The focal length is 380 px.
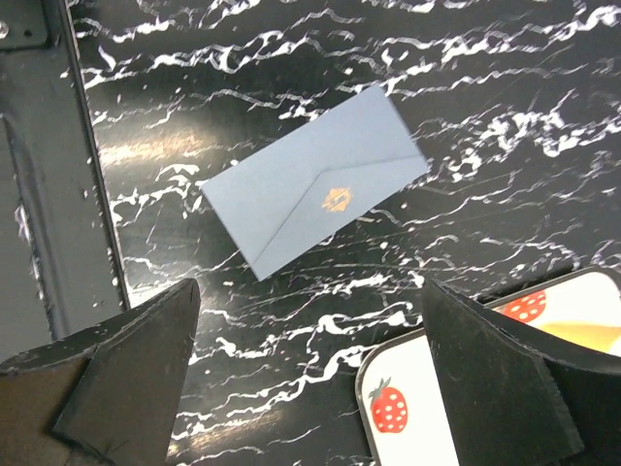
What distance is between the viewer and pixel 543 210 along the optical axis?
45.2 centimetres

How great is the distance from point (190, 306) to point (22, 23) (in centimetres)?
35.5

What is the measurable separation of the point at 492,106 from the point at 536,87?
6.8 centimetres

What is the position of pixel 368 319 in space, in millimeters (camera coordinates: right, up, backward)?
(57, -87, -400)

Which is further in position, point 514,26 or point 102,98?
point 514,26

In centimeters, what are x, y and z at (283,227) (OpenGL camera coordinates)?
(-3.0, 0.9, -38.0)

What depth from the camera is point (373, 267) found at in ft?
1.322

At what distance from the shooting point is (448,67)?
16.92 inches

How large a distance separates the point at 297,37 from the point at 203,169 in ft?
0.556

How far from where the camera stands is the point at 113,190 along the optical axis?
1.148ft

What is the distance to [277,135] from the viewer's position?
0.385m

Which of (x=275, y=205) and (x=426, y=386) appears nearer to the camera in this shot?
(x=275, y=205)

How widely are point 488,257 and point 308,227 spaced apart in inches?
8.43

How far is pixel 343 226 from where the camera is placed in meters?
0.398

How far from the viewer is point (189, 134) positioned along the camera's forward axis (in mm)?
366

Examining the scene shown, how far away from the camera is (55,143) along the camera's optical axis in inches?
13.33

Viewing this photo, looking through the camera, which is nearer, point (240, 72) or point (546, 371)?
point (546, 371)

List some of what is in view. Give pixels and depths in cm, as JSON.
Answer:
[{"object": "small gold emblem", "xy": [337, 199], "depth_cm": 39.3}]
